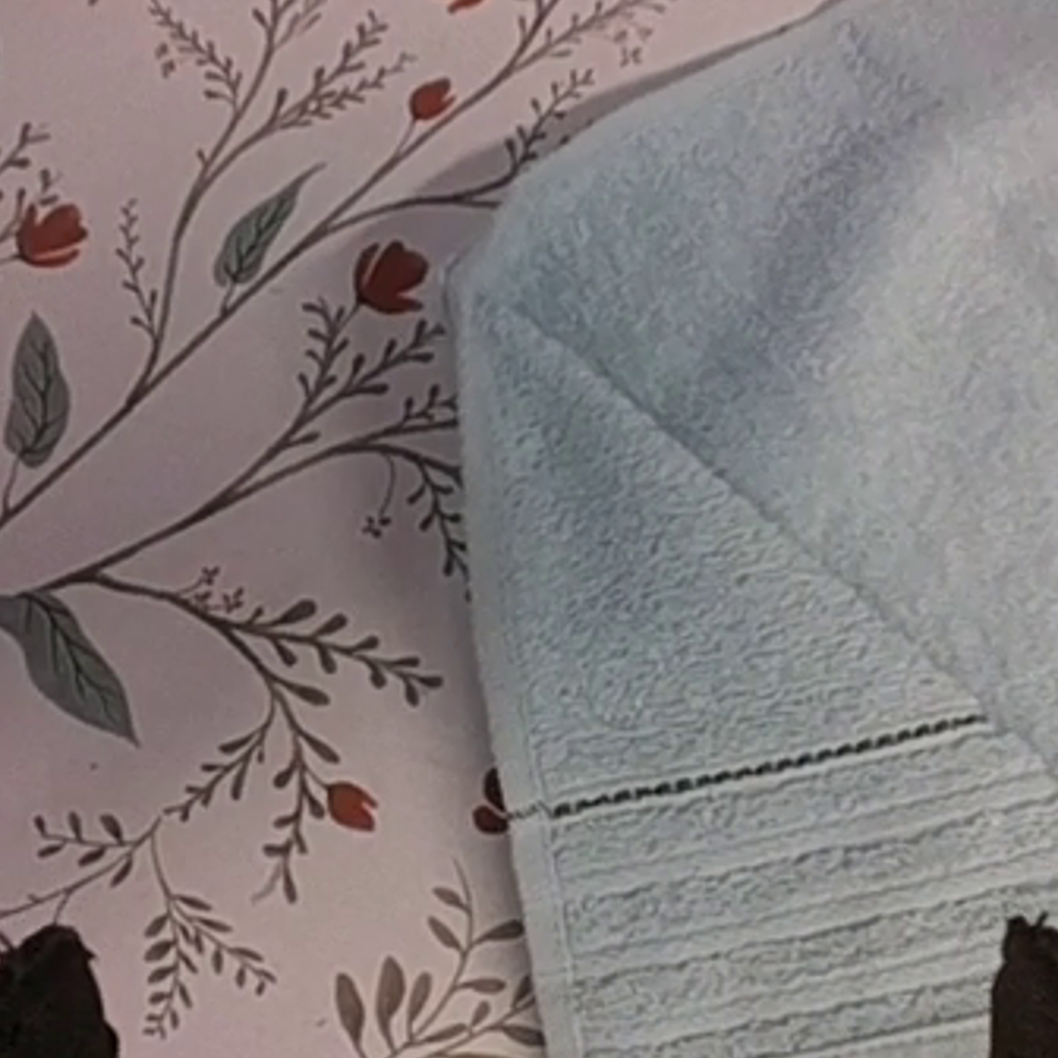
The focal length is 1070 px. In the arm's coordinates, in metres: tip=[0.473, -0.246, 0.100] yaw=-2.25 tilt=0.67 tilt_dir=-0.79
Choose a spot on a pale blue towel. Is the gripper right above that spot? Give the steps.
Pale blue towel: at (1012, 401)
Spot straight below the gripper: (506, 862)
Error right in the image ≈ 0.108 m
Error up in the image ≈ 0.087 m
Image right, in the arm's axes = (cos(yaw), sin(yaw)) = (cos(-2.25), sin(-2.25)) = (-0.628, -0.778)
Image up, in the arm's axes = (-sin(yaw), cos(yaw)) = (0.778, -0.628)
Move = error right × image right + error up × image up = 0.108 × (-0.628, -0.778) + 0.087 × (0.778, -0.628) = (0.000, -0.139) m
Target = tip + move = (0.473, -0.246) + (0.000, -0.139) = (0.473, -0.385) m
Length of the move = √(0.000² + (-0.139)²) = 0.139 m
Lined up (within 0.02 m)? 0.139 ≥ 0.02, so no
